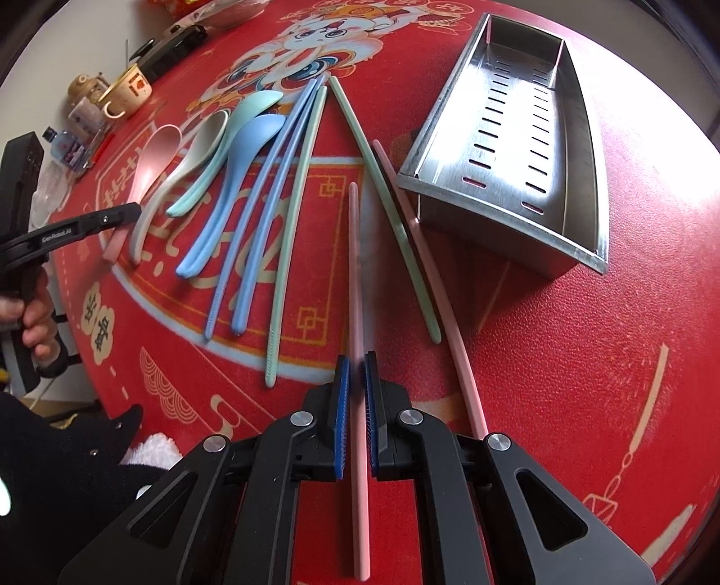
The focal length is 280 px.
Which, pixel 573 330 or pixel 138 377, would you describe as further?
pixel 138 377

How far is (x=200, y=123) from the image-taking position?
0.217 metres

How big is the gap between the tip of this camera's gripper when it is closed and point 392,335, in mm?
25

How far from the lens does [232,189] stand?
16.5 cm

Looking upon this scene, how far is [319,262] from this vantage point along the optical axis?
0.146 meters

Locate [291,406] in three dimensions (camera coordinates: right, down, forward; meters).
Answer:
(-0.032, 0.054, 0.131)

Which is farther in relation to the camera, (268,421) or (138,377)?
(138,377)

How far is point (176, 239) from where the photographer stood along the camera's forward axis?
0.579 feet

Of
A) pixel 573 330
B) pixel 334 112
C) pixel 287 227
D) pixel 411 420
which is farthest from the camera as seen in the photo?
pixel 334 112

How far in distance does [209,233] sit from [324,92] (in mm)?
143

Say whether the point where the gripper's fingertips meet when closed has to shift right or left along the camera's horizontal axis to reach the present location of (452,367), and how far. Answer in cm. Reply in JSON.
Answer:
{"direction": "right", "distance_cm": 4.4}

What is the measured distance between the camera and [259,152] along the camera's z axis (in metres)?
0.177

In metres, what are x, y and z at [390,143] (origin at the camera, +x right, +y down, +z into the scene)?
(0.023, -0.099, 0.158)

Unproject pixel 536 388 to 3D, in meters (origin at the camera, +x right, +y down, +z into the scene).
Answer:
(0.088, 0.043, 0.109)

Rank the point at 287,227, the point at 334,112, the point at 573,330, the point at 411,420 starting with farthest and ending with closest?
1. the point at 334,112
2. the point at 287,227
3. the point at 573,330
4. the point at 411,420

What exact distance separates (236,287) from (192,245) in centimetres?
5.7

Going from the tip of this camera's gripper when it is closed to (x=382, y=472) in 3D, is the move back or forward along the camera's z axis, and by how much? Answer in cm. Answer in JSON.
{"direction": "back", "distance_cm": 6.9}

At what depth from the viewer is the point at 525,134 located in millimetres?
141

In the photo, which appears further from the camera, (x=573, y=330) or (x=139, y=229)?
(x=139, y=229)

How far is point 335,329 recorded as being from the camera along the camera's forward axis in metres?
0.136

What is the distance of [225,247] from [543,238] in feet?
0.567

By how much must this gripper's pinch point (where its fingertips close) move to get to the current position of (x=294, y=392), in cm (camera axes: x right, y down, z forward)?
(-3.2, 1.0, 0.3)

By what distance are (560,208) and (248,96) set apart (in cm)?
25.3

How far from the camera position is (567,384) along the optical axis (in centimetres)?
10.5

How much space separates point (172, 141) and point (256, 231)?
0.168 metres

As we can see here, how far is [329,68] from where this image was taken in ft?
0.647

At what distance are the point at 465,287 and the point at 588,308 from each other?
0.246 feet
